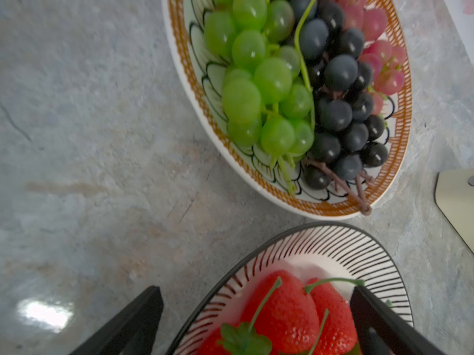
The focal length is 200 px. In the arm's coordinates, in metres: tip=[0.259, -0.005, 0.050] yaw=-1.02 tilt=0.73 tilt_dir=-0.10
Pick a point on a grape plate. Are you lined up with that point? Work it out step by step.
Grape plate: at (308, 201)
Going straight down, the gripper lands at: (230, 269)
Offset right in the image: about 0.038 m
Offset up in the image: about 0.040 m
Image right, in the arm's axes = (cos(yaw), sin(yaw)) = (cos(-1.02), sin(-1.02)) = (0.523, -0.852)
Image up, in the arm's axes = (-sin(yaw), cos(yaw)) = (0.852, 0.523)
Move = offset right * image right + offset up * image up = 0.038 * (0.523, -0.852) + 0.040 * (0.852, 0.523) = (0.054, -0.011) m
Target = tip + move = (0.259, -0.005) + (0.054, -0.011) = (0.313, -0.016) m
Length of the move = sqrt(0.054^2 + (-0.011)^2) = 0.055 m
Lined up (within 0.02 m)? 0.055 >= 0.02, so no
